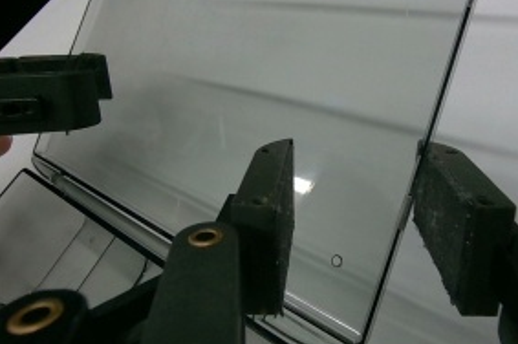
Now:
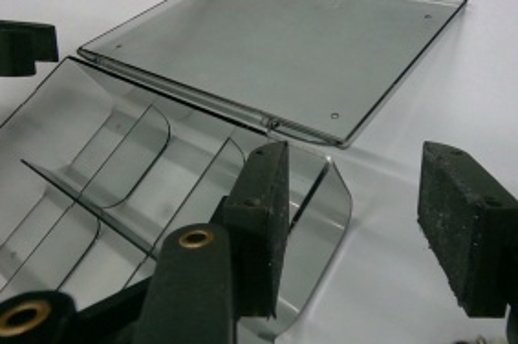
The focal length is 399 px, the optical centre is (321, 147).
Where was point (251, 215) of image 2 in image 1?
on the gripper
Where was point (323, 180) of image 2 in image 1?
out of view
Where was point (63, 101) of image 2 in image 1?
[22, 221]
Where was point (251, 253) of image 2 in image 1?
on the gripper
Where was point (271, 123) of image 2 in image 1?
hidden
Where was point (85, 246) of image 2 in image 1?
out of view
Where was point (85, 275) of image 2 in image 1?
out of view
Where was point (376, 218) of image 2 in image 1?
out of view
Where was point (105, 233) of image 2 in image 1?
out of view
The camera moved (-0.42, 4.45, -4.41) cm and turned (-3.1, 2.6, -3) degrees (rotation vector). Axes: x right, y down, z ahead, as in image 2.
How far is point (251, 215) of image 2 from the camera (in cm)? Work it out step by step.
In image 1: it moves with the camera, so can't triangulate
Estimated depth: about 7.2 cm
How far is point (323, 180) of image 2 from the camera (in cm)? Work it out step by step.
In image 1: out of view, so can't triangulate
Estimated depth: about 13.3 cm
